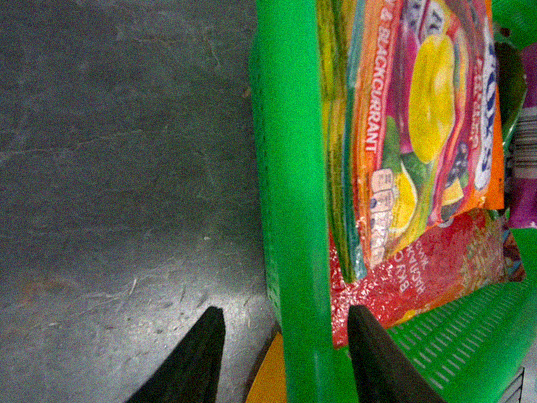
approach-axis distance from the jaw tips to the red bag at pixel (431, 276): 0.053 m
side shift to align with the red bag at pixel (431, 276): Right 0.102 m
